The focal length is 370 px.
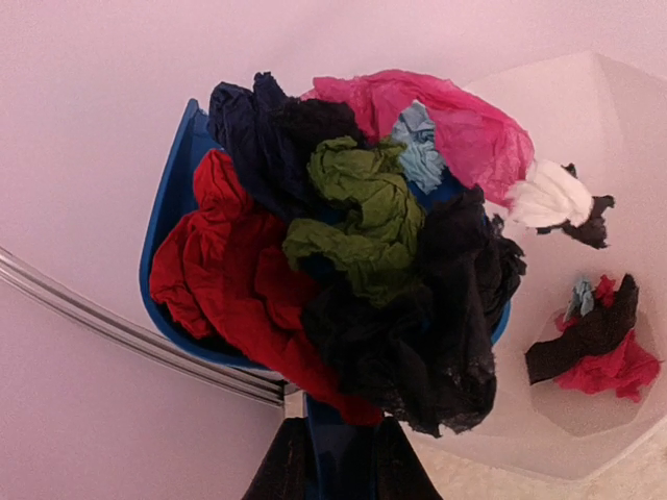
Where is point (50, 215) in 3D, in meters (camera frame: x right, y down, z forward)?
(-0.332, -0.041, 0.341)

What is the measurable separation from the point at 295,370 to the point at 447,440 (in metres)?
0.382

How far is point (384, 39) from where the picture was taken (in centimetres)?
25.7

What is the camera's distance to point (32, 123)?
0.857ft

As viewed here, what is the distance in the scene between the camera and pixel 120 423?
0.413m

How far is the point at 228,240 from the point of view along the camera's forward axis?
10.0cm

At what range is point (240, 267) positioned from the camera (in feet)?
0.322

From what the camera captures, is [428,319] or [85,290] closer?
[428,319]

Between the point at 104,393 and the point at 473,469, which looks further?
the point at 104,393

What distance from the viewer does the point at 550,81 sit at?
17.8cm

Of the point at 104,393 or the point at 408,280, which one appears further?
the point at 104,393

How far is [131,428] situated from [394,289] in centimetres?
50.7

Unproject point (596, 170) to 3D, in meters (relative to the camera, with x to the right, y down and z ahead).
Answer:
(0.181, -0.055, 0.205)

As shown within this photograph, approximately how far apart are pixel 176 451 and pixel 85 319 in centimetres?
23.5

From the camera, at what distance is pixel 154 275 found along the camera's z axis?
9.1 cm

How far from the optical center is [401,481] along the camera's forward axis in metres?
0.064

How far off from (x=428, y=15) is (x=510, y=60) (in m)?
0.087

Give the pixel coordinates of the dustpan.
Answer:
(172, 214)
